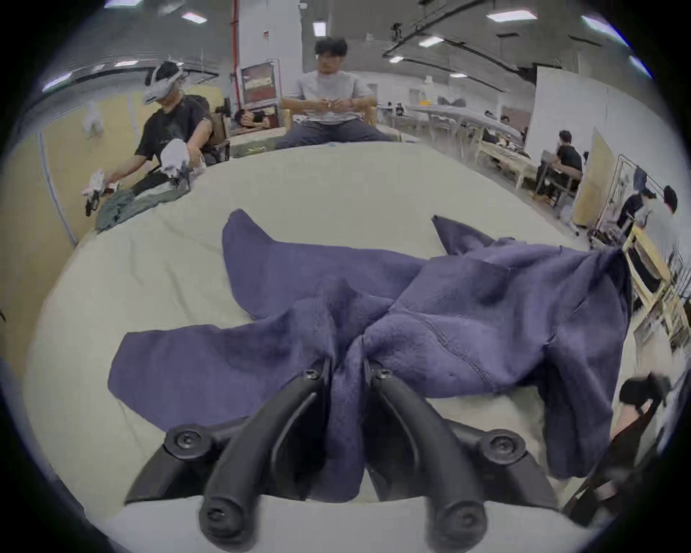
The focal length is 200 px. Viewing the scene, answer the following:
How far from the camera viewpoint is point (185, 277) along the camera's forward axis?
8.95 inches

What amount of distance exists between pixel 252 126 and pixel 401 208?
3042 mm

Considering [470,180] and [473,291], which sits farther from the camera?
[470,180]

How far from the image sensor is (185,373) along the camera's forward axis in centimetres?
12.0

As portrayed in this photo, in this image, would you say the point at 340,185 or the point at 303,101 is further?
the point at 303,101

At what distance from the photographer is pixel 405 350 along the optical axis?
124mm

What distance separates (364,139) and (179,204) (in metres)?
0.941

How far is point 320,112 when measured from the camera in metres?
0.947

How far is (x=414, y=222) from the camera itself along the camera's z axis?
0.307m

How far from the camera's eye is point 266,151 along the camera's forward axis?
1.406 metres

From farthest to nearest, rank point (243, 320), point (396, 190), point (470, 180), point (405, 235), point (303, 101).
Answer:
1. point (303, 101)
2. point (470, 180)
3. point (396, 190)
4. point (405, 235)
5. point (243, 320)

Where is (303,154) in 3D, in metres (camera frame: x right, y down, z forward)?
(-0.152, -0.442, 0.650)

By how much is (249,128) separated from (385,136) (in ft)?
7.899

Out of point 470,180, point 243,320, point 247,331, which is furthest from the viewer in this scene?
point 470,180

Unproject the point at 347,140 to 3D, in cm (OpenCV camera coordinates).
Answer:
(1.4, -77.9, 100.3)

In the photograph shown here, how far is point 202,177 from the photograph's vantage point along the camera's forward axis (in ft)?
1.939

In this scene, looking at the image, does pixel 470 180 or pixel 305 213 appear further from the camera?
pixel 470 180

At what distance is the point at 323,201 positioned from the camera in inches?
14.24

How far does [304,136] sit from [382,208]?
35.13 inches

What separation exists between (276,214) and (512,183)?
3.735 metres

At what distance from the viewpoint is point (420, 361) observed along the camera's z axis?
0.121 m

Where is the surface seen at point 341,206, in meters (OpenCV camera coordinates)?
(-0.008, -0.122, 0.343)

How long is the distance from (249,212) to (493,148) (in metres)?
4.069
